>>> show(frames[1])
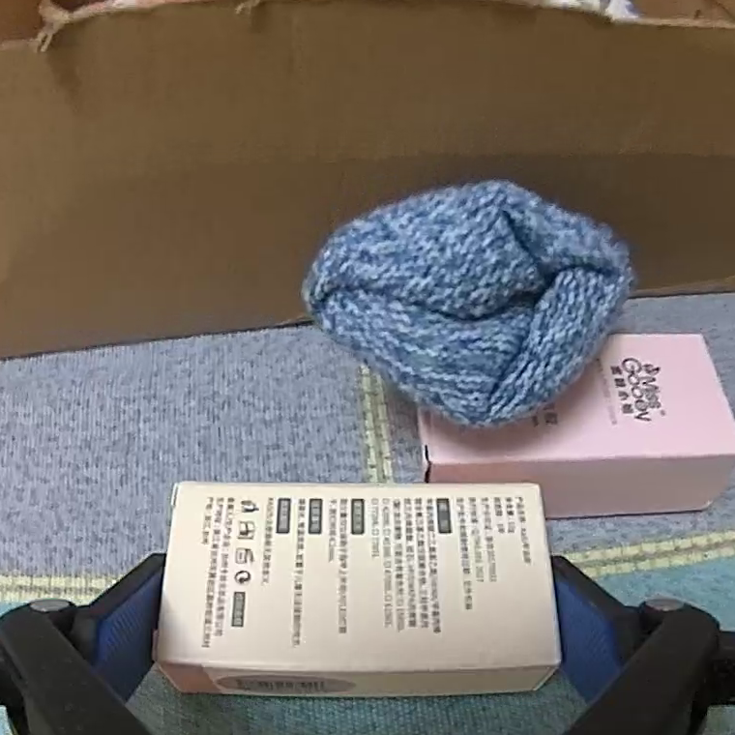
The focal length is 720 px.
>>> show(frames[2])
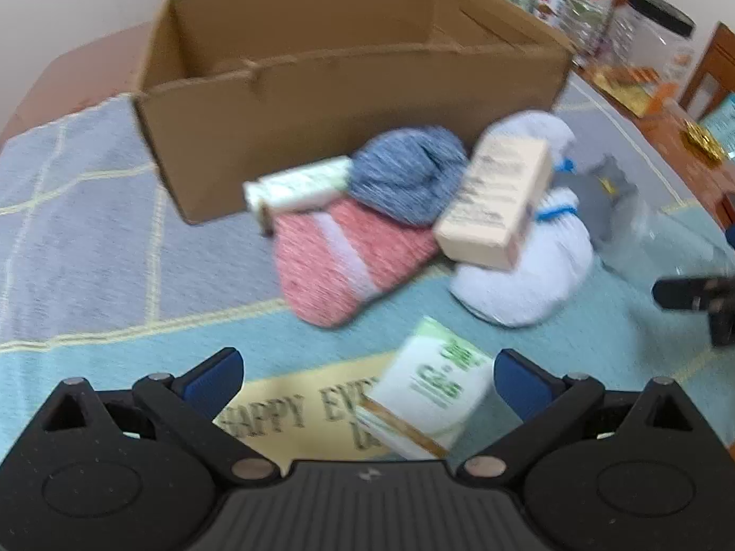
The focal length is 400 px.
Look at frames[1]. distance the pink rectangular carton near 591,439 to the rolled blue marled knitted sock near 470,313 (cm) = 5.2
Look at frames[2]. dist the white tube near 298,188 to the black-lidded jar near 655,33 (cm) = 42.0
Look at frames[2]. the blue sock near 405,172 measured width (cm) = 5.3
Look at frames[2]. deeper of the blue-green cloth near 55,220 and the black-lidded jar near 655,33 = black-lidded jar
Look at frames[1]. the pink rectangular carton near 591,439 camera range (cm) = 15.8
